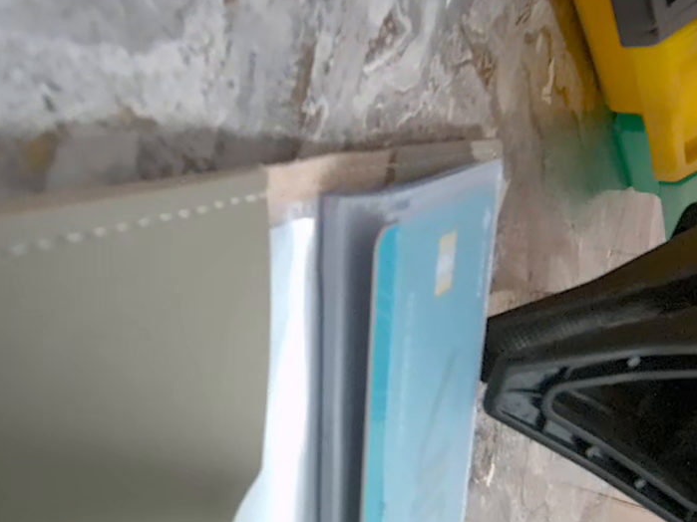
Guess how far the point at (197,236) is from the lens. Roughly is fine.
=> 3 inches
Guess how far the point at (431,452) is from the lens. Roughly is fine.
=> 5 inches
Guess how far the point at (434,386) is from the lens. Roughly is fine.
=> 5 inches
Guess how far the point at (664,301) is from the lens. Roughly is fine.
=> 7 inches
